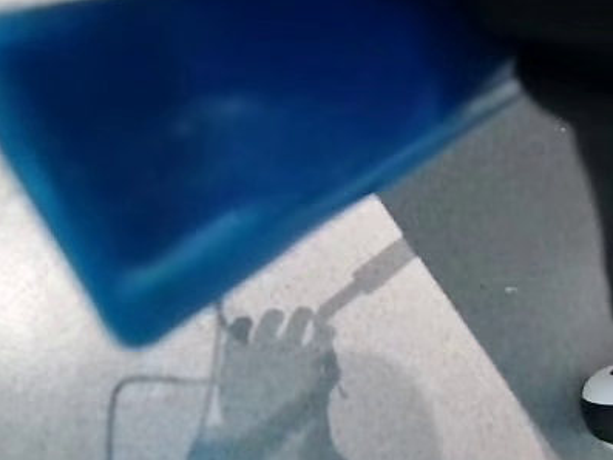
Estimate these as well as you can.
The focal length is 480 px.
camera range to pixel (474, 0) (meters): 0.07
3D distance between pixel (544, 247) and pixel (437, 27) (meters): 0.46
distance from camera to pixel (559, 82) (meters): 0.07
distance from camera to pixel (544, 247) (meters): 0.47
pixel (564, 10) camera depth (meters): 0.06
